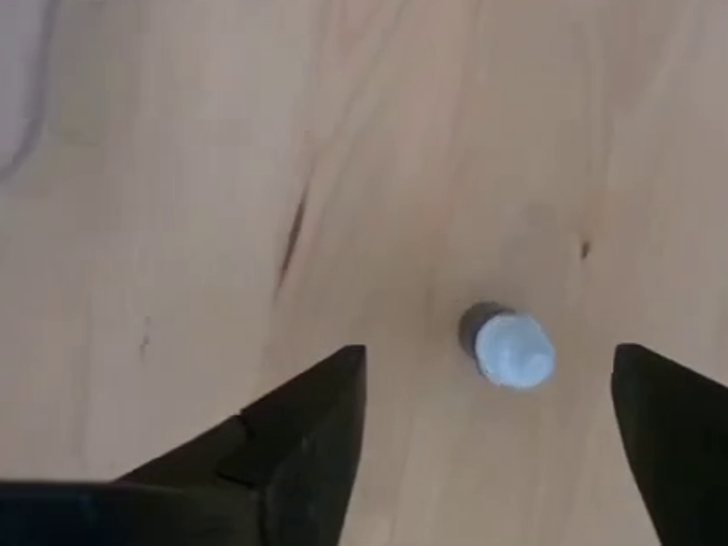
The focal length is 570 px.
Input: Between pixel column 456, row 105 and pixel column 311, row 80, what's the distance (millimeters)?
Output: Approximately 43 millimeters.
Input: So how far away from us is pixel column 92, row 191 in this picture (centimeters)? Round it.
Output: 17 centimeters from the camera.
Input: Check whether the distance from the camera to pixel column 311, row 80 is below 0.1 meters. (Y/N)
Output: N
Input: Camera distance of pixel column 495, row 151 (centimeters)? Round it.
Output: Looks like 17 centimeters.
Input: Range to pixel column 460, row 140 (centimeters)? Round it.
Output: Its depth is about 17 centimeters.
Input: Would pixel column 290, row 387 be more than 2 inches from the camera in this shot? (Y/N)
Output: Y
